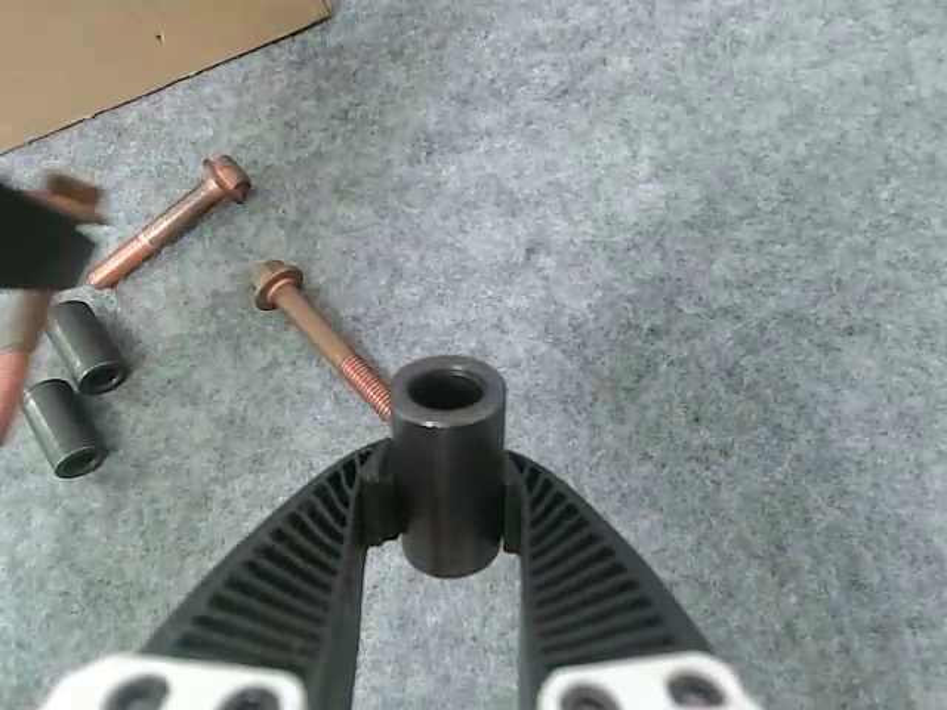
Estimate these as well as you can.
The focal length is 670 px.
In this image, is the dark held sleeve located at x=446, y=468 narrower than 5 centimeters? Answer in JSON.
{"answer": true}
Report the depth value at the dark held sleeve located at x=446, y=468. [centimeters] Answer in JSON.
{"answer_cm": 11.0}
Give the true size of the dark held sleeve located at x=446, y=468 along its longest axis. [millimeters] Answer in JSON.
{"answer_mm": 41}
